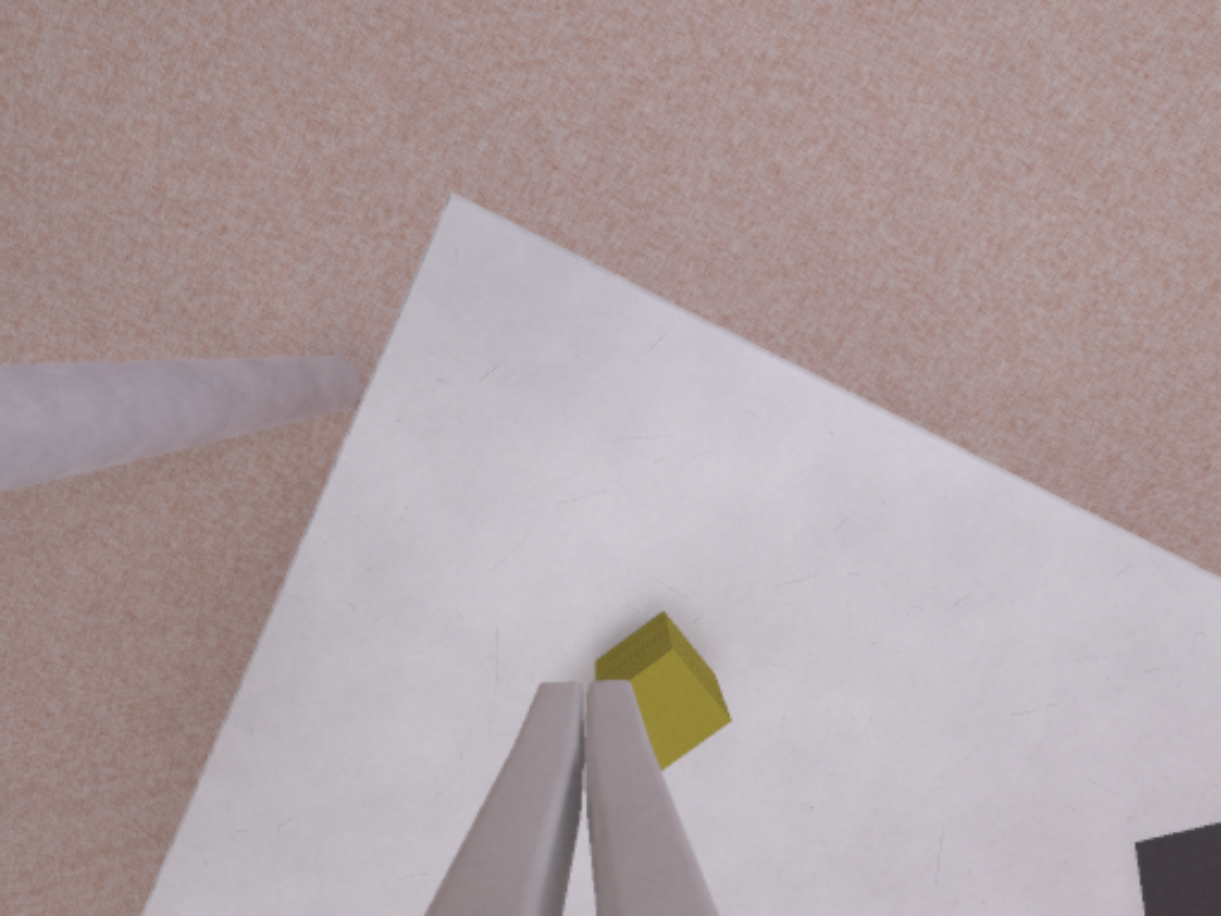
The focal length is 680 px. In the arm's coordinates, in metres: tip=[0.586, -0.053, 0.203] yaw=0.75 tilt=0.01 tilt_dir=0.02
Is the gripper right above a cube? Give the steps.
Cube: at (668, 688)
Spot straight below the gripper: (594, 486)
Gap right in the picture ≈ 0.027 m
Gap up in the picture ≈ -0.076 m
Picture right, in the arm's axes = (cos(yaw), sin(yaw)) = (cos(0.75), sin(0.75)) = (0.732, 0.682)
Picture up, in the arm's axes = (-sin(yaw), cos(yaw)) = (-0.682, 0.732)
Move = gap right × picture right + gap up × picture up = 0.027 × (0.732, 0.682) + (-0.076) × (-0.682, 0.732) = (0.072, -0.037) m
New position = tip + move = (0.586, -0.053) + (0.072, -0.037) = (0.658, -0.090) m
Distance to move = √(0.072² + (-0.037)²) = 0.081 m
Lined up (within 0.02 m)? 0.081 ≥ 0.02, so no
